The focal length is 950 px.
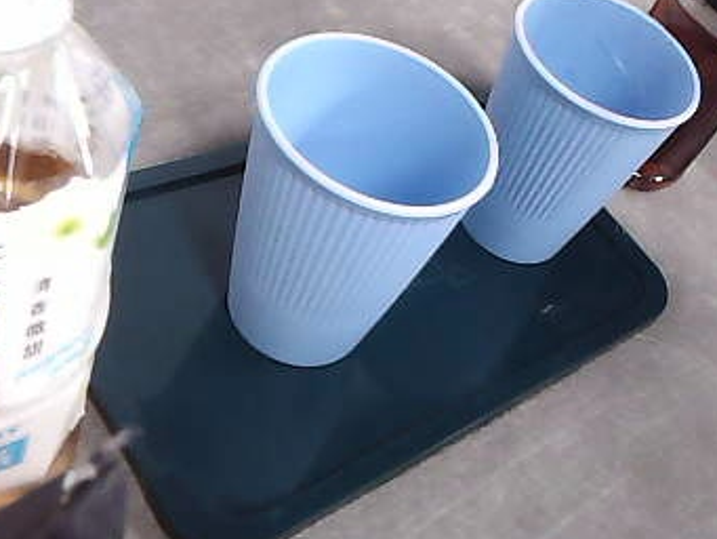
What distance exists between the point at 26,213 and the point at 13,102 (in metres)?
0.02

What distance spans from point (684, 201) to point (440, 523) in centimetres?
26.3

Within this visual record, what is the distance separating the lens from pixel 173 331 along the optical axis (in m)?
0.37

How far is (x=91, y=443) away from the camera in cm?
34.2

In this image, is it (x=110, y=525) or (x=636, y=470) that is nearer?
(x=110, y=525)

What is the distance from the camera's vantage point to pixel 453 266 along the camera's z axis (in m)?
0.44

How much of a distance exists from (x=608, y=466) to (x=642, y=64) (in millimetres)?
177

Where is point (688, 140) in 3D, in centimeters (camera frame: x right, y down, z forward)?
(17.4, -6.8, 48.8)

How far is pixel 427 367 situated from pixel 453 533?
0.07 meters

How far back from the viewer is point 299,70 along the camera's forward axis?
330 millimetres

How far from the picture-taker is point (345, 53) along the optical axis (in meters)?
0.34

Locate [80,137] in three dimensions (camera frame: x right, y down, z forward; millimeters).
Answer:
(-52, -25, 187)

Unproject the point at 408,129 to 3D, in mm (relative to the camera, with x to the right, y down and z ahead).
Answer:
(19, -52, 355)

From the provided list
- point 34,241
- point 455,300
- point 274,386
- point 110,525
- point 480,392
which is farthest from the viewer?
point 455,300

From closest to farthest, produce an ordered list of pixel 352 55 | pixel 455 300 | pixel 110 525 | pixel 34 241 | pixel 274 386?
pixel 110 525 < pixel 34 241 < pixel 352 55 < pixel 274 386 < pixel 455 300

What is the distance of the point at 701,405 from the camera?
43.3 cm

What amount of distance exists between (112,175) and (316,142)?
0.17 m

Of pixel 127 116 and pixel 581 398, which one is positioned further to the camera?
pixel 581 398

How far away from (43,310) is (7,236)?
0.03 meters

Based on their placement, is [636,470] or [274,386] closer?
[274,386]

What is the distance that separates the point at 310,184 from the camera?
29.3 centimetres

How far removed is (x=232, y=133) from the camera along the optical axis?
0.45 m

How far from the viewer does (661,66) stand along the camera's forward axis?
406 mm
